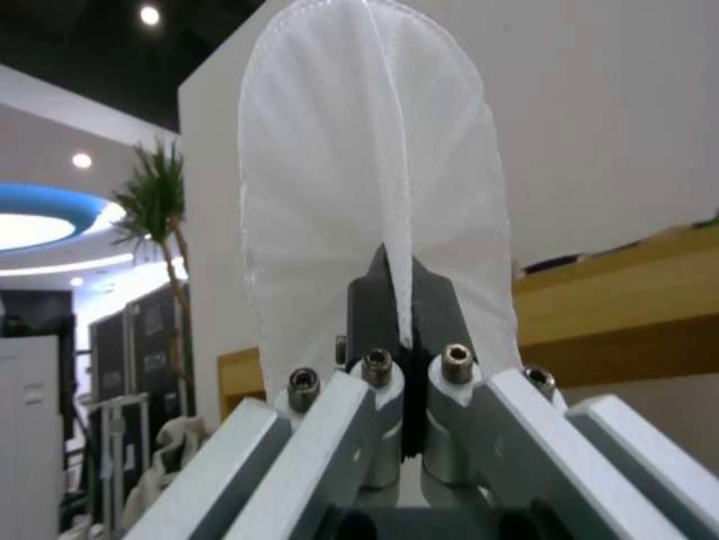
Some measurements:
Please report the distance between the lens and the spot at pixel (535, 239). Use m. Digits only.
1.175

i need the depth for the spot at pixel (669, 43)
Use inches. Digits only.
38.7

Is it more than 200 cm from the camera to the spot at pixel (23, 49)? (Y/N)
Y.

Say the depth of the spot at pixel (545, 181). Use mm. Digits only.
1156

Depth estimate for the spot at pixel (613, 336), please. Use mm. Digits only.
674

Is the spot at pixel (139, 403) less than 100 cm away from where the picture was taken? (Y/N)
N.

